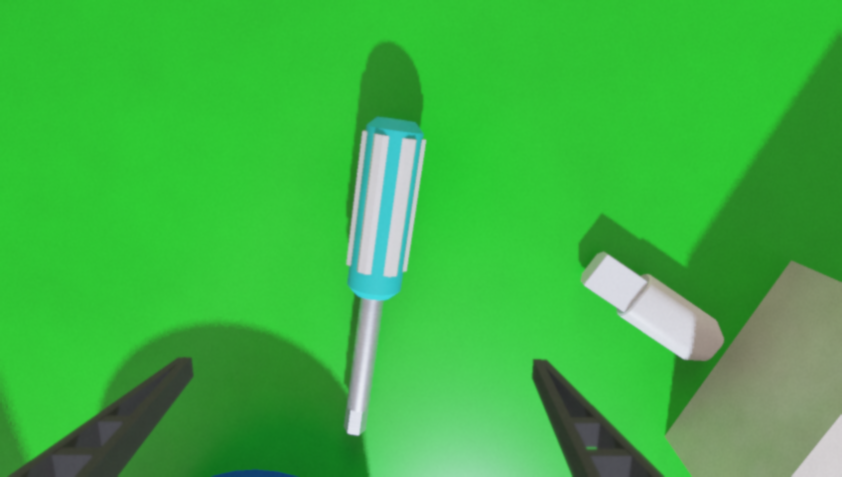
The forward distance from the fingertips along the approach axis to the block at (772,390) is 5.0 cm.
Counting only the direction the gripper points, the screwdriver at (379,241) is ahead of the jaw tips by 6.6 cm.
The left/right displacement of the plug at (654,308) relative to the tool tip is 9.4 cm to the right.
